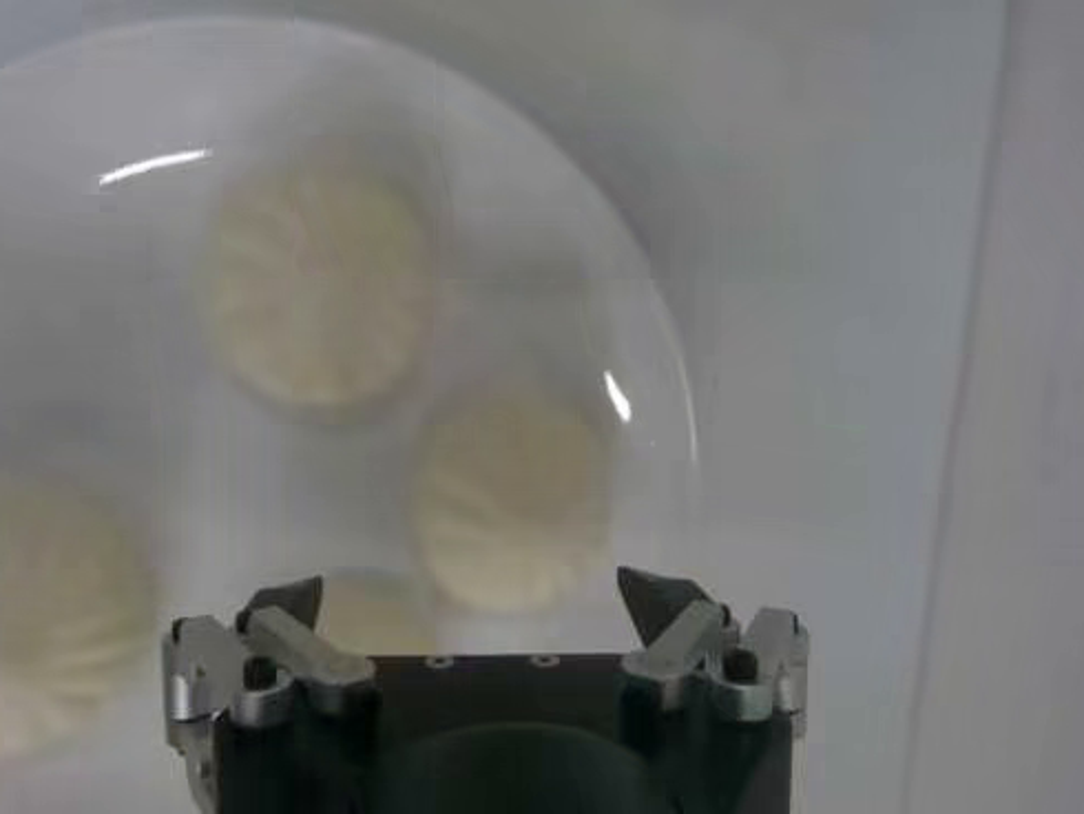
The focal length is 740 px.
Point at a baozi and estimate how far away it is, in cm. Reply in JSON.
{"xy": [509, 496], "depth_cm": 28.3}
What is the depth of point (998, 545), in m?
0.355
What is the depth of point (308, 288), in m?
0.254
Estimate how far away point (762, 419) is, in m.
0.323
